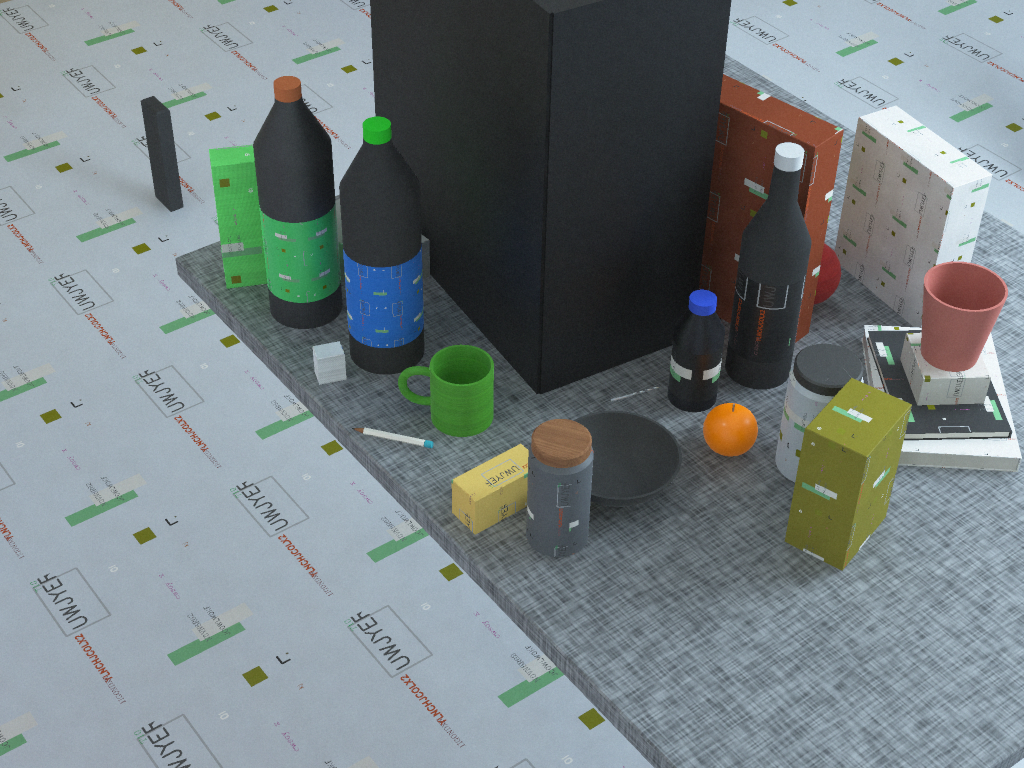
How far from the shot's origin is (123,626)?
262.8 centimetres

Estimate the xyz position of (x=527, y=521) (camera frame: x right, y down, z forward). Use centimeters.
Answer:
(1.6, 14.1, 166.6)

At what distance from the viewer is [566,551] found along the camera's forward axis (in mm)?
1661

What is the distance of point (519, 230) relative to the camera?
176.4 centimetres

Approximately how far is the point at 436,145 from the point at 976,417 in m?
0.685

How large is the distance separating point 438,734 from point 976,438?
1043 mm

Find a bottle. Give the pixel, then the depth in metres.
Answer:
(382, 255), 1.775 metres

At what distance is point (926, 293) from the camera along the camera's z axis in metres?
1.753

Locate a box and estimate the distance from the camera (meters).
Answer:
[907,208], 1.907 meters

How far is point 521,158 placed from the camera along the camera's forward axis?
1.702 metres

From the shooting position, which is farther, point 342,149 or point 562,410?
point 342,149

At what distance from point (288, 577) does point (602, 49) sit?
1.366 m

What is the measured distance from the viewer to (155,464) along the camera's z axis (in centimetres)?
291.4

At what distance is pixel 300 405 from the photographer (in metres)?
3.040

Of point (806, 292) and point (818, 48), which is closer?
point (806, 292)

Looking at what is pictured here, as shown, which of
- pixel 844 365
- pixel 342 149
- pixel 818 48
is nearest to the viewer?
pixel 844 365

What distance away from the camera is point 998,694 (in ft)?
5.075

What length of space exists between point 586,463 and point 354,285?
0.382m

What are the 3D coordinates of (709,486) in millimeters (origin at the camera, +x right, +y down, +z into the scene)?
(213, 111, 1755)
